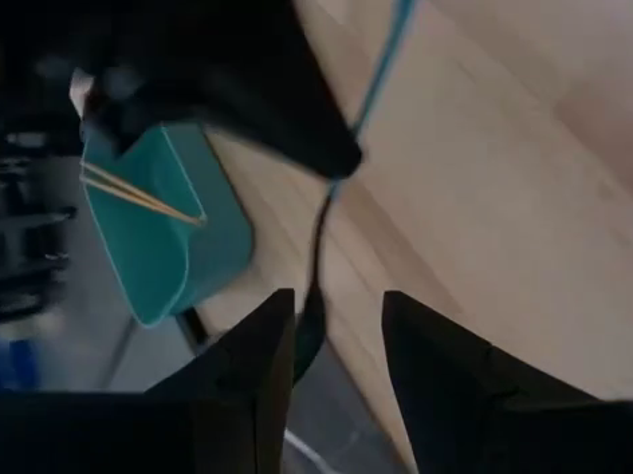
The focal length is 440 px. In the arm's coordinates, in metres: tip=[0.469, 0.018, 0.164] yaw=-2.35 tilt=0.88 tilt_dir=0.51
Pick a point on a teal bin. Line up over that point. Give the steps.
Teal bin: at (162, 265)
Spot straight below the gripper: (576, 245)
Offset right in the picture ≈ -0.366 m
Offset up in the picture ≈ -0.058 m
Picture right, in the arm's axes = (cos(yaw), sin(yaw)) = (cos(-2.35), sin(-2.35)) = (-0.703, -0.711)
Picture up, in the arm's axes = (-sin(yaw), cos(yaw)) = (0.711, -0.703)
Move = offset right · picture right + offset up · picture up = -0.366 · (-0.703, -0.711) + (-0.058) · (0.711, -0.703) = (0.216, 0.301) m
Goal = tip + move = (0.469, 0.018) + (0.216, 0.301) = (0.685, 0.319) m
Length of the move = √(0.216² + 0.301²) = 0.370 m
Already lined up (within 0.02 m)? 0.370 ≥ 0.02, so no
